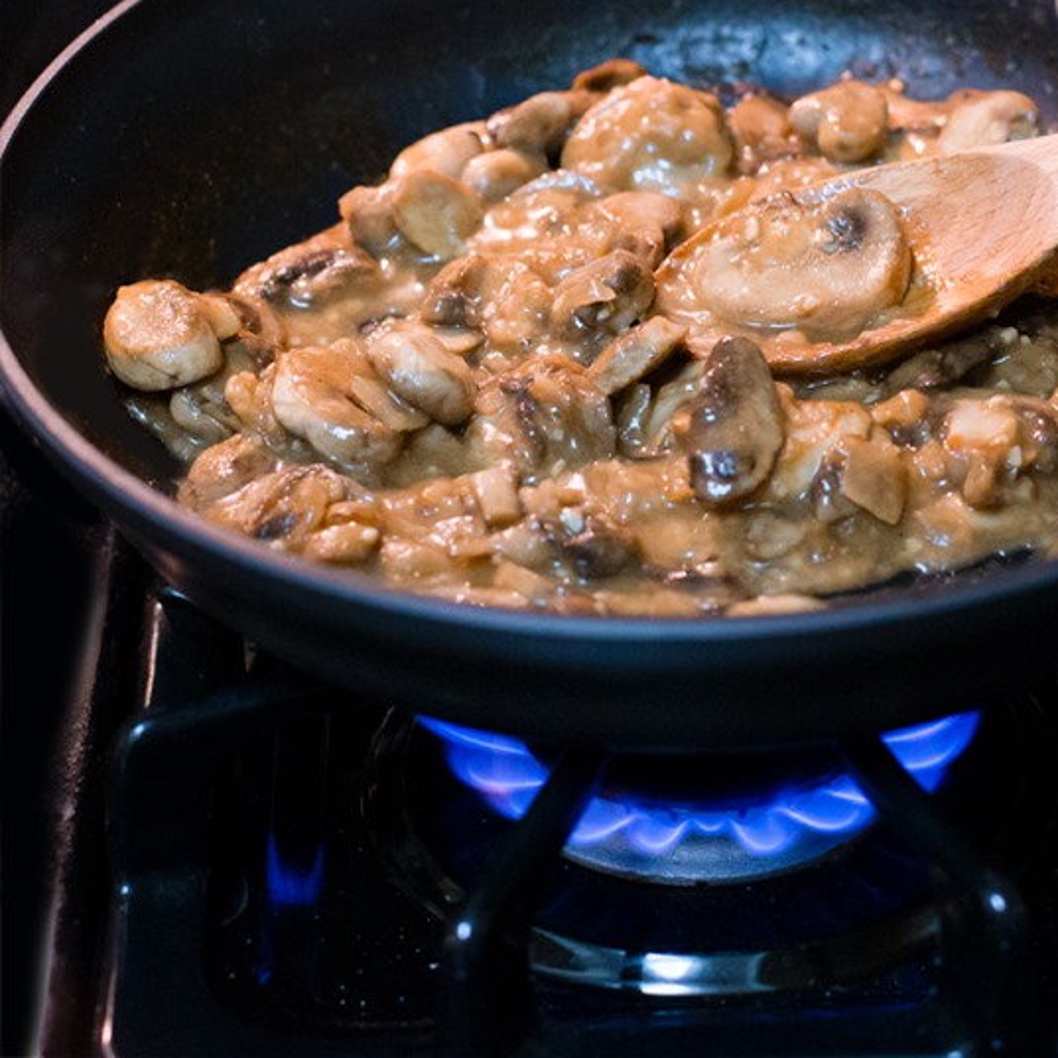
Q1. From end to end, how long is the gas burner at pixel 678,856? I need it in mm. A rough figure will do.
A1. 102

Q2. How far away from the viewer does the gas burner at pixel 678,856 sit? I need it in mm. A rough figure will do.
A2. 513

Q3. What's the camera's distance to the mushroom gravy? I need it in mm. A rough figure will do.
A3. 547

